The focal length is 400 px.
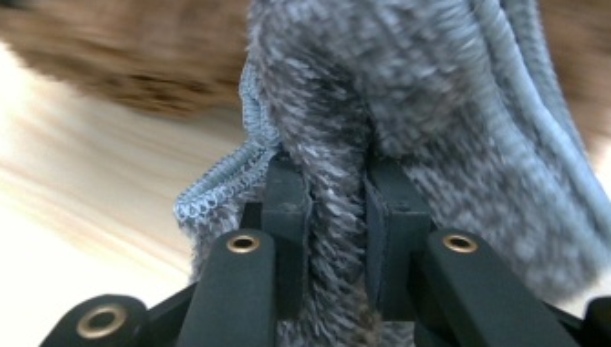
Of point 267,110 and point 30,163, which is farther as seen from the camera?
point 30,163

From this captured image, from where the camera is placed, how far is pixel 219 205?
96 mm

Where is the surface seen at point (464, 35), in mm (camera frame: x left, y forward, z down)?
(-29, 71, -25)

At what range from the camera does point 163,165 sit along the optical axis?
198mm

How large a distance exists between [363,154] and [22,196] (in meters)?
0.193

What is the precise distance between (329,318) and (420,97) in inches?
1.96

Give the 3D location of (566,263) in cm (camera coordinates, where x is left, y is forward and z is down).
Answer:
(-5.8, 9.1, 2.0)

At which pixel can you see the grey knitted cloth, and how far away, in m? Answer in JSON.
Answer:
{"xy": [420, 55], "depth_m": 0.072}

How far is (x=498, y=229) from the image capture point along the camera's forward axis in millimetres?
90

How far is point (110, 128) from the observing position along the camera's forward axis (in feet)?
0.693

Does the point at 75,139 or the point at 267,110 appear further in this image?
the point at 75,139

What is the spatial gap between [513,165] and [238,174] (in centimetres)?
6.2

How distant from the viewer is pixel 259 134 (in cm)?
9.3

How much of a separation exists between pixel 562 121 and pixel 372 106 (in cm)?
4.5

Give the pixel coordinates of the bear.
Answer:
(128, 37)

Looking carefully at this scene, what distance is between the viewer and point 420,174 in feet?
0.302

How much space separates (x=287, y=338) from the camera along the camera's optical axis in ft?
0.296

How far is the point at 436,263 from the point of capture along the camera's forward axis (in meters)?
0.064

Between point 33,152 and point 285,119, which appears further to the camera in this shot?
point 33,152
